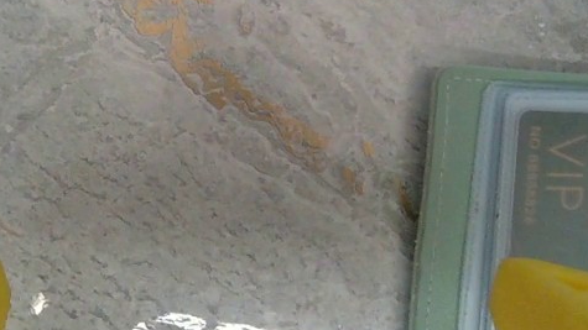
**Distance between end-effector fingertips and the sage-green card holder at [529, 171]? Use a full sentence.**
Measured at the fingertips, my distance to the sage-green card holder is 79 mm.

